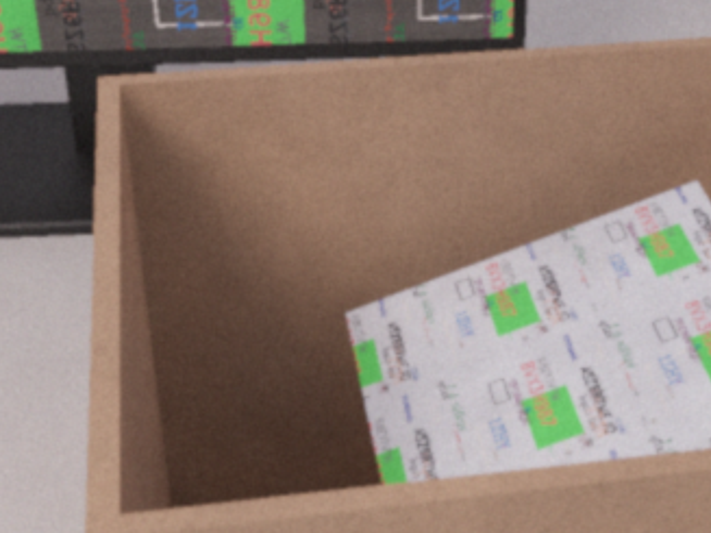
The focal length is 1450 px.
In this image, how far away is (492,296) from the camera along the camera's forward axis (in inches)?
22.58

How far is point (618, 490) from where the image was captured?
14.16 inches

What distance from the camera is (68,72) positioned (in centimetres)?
93.0

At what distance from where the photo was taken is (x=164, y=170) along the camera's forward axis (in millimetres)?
578

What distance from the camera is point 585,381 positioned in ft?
1.701

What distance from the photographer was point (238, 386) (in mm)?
639

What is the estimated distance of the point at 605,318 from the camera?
54.0 cm

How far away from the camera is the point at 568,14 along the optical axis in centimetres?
117.2

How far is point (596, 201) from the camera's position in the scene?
613 millimetres
